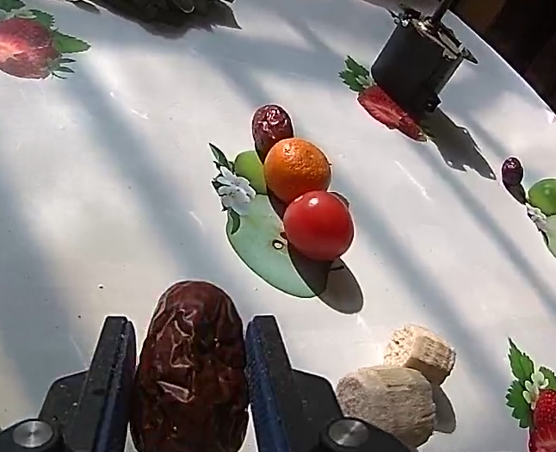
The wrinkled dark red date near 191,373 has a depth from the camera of four inches.
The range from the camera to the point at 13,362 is six inches.
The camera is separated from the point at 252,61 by thirteen inches.
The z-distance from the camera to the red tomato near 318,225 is nine inches.
